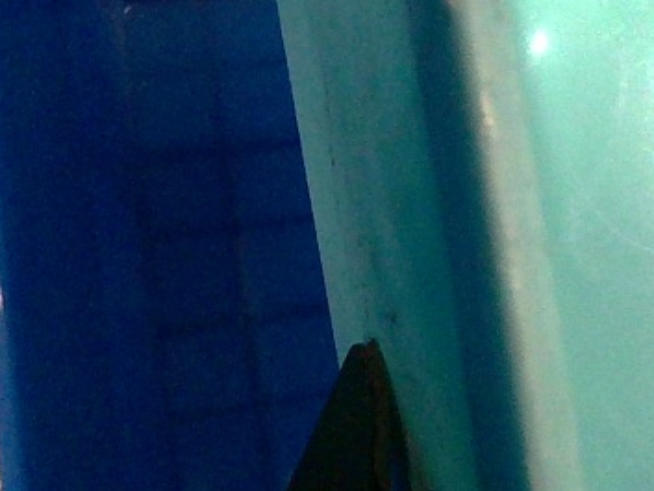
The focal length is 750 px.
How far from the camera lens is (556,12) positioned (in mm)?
146

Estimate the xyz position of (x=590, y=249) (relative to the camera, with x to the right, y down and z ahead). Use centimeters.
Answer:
(5.1, 0.1, 14.7)

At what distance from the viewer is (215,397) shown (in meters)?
0.247

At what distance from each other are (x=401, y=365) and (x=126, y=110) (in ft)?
0.657

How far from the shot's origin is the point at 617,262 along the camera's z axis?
0.150 m

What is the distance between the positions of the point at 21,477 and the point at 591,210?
11.0 cm

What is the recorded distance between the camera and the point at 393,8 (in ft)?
0.216

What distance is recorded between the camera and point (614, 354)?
147 millimetres

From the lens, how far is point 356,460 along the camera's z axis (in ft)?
0.256

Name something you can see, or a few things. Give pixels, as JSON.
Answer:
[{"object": "wall", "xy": [402, 123]}]

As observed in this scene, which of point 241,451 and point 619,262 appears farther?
point 241,451

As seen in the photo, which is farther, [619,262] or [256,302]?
[256,302]

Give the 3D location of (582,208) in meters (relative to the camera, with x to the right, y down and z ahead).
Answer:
(0.049, -0.007, 0.145)

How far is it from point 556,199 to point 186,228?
147 mm

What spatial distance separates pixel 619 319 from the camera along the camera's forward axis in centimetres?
14.8

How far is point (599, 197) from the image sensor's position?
0.147m

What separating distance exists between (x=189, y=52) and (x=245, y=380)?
0.118 metres
